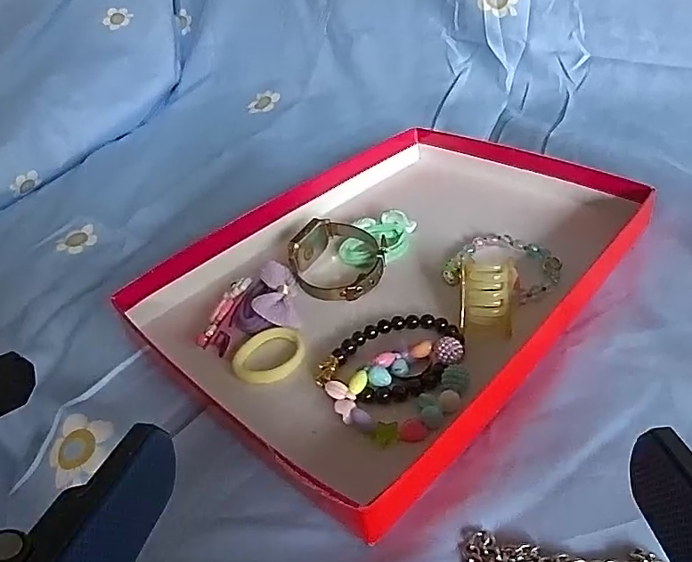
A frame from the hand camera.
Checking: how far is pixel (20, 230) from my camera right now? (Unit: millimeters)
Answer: 557
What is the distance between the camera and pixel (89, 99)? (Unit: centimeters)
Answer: 72.3
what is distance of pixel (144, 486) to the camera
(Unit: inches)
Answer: 3.6
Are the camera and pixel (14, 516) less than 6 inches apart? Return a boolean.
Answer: False
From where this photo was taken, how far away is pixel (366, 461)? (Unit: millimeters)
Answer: 218
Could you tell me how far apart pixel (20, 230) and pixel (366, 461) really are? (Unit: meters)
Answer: 0.532
